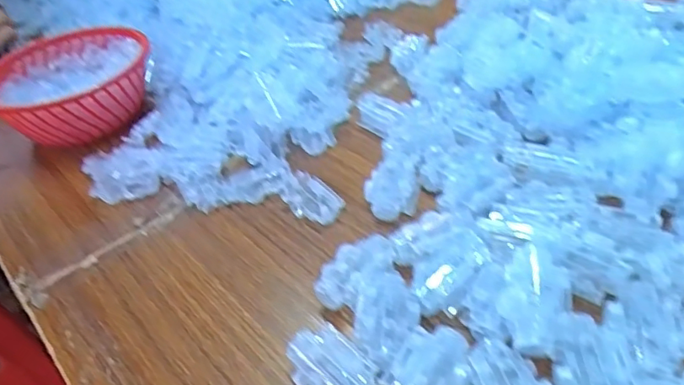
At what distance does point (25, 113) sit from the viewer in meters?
0.603

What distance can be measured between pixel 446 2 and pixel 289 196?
0.435m

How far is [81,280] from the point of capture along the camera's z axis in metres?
0.503

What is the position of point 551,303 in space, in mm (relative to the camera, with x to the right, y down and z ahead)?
(136, 72, 377)

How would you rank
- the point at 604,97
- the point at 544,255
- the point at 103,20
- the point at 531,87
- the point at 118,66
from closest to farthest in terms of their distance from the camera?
the point at 544,255 → the point at 604,97 → the point at 531,87 → the point at 118,66 → the point at 103,20

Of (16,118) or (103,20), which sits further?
(103,20)

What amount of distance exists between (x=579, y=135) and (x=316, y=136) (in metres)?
0.255

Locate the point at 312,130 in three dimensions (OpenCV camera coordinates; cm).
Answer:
(-3.2, -6.6, 60.6)

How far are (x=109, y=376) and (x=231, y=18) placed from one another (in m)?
0.481

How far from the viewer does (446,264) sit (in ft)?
1.428

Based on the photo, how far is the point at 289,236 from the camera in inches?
20.38

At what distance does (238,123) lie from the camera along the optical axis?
0.611 meters

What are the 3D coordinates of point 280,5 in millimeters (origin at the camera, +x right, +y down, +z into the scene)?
(-88, -263, 806)

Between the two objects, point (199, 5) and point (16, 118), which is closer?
point (16, 118)

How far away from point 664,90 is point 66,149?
2.028 feet

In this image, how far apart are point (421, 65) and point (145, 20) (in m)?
0.411

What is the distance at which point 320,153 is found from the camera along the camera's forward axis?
594 mm

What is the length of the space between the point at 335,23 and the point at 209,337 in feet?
1.707

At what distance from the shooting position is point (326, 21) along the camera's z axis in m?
0.810

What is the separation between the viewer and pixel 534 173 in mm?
511

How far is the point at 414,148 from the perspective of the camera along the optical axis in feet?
1.809

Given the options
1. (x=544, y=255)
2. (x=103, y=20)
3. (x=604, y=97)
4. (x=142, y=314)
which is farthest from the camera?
(x=103, y=20)

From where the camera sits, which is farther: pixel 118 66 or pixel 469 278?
pixel 118 66
